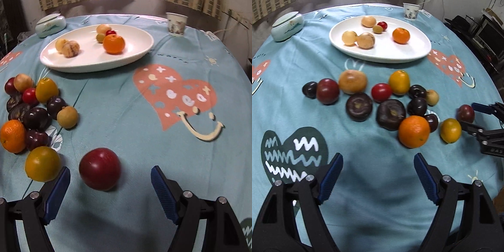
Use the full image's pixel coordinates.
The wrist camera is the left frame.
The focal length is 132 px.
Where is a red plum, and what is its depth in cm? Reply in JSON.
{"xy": [100, 168], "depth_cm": 10.7}
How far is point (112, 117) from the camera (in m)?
0.168
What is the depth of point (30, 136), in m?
0.141
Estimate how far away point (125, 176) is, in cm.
13.3
